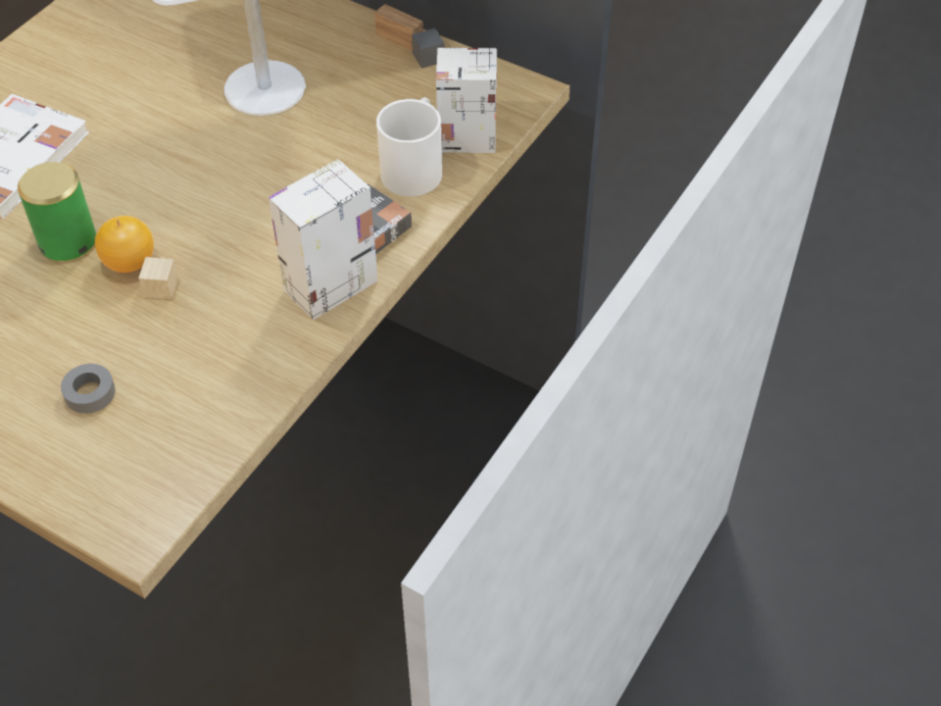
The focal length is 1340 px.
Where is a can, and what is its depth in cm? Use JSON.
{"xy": [57, 211], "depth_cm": 163.6}
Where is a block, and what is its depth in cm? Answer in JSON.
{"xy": [426, 47], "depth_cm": 191.6}
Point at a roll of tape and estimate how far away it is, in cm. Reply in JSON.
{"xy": [92, 398], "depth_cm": 154.8}
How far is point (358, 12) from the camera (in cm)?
202.4
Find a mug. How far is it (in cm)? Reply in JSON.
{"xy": [413, 157], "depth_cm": 172.5}
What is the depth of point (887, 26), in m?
3.345
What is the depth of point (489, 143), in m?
1.817
